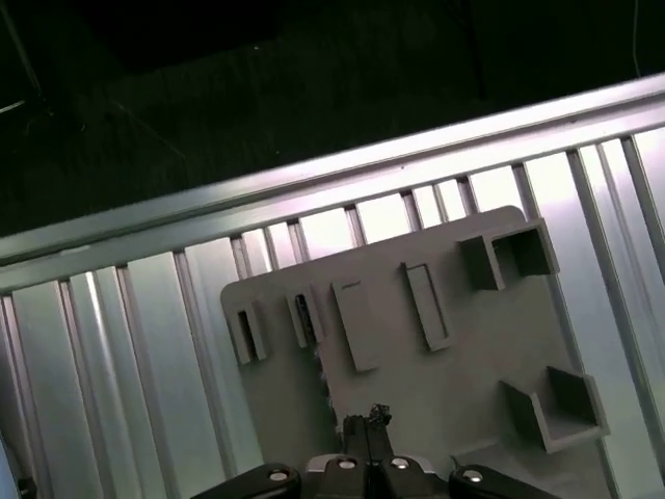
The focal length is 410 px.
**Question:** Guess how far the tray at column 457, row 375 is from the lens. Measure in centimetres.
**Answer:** Approx. 26.5 centimetres

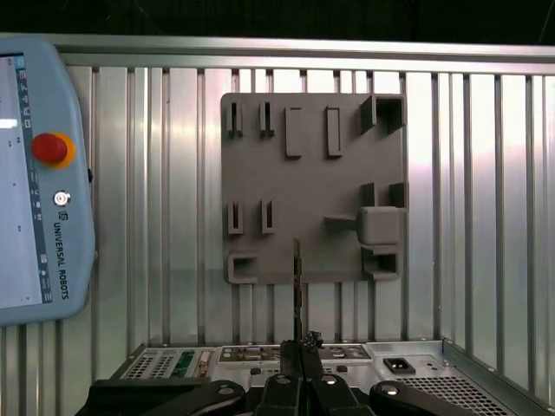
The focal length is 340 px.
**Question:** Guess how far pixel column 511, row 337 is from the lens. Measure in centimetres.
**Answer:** Approx. 41.1 centimetres

